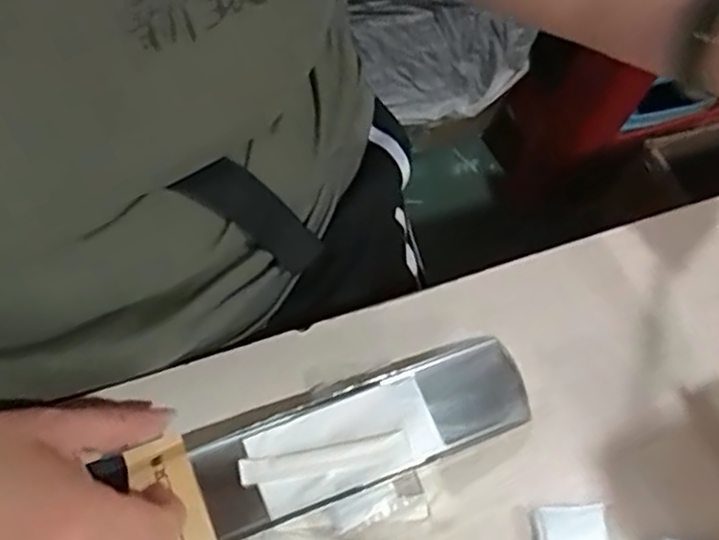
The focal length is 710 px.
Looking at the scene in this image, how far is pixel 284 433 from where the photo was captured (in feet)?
1.235

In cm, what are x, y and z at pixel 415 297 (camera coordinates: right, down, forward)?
(3.4, 1.7, 42.9)

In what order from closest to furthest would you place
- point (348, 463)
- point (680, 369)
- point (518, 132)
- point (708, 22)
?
point (708, 22) < point (348, 463) < point (680, 369) < point (518, 132)

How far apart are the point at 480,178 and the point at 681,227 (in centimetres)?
72.4

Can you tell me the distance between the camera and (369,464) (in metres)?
0.371

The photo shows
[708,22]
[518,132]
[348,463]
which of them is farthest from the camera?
[518,132]

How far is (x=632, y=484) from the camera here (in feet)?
1.304

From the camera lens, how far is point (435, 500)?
39.2 centimetres

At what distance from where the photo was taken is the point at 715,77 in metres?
0.328

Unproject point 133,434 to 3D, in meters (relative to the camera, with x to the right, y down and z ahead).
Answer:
(-0.111, 0.081, 0.345)

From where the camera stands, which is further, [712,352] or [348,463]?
[712,352]

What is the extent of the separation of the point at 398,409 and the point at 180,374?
0.420 ft

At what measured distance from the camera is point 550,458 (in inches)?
15.84

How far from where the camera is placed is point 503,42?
0.855 metres

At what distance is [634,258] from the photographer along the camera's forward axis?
0.440m

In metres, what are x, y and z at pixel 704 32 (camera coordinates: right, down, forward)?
(0.158, -0.108, 0.327)

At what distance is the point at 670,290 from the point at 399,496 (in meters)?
0.209

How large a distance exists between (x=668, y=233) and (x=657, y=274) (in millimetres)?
27

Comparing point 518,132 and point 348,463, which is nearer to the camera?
point 348,463

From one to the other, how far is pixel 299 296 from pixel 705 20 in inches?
10.52

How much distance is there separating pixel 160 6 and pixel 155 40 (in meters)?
0.012

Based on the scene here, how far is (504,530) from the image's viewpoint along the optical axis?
390mm

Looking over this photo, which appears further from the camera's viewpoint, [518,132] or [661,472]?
[518,132]
